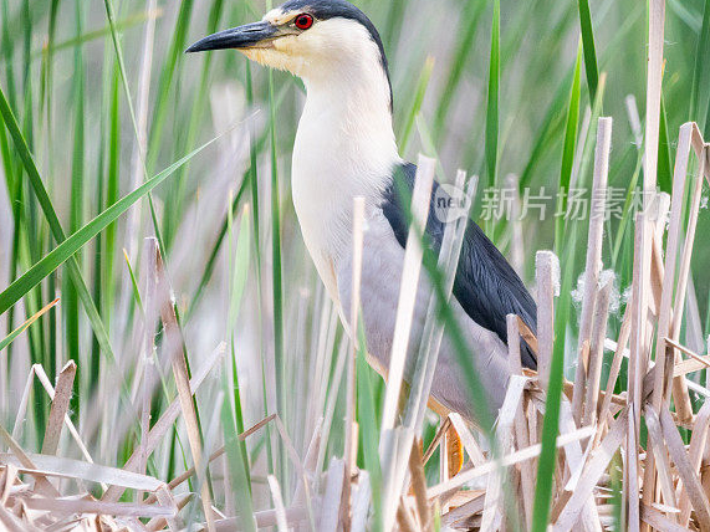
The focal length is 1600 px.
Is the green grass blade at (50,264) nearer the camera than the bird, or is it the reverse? green grass blade
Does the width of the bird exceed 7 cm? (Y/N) Y
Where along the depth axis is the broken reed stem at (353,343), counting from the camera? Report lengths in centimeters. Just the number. 110.7
